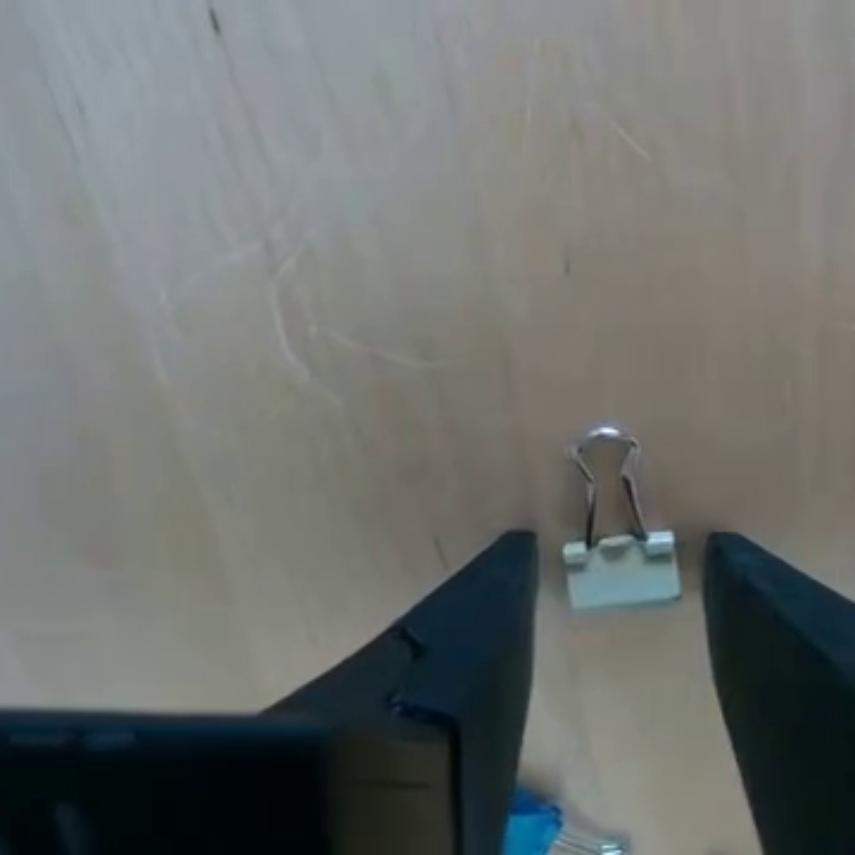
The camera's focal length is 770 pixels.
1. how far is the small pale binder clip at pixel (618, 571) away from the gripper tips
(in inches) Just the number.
0.6
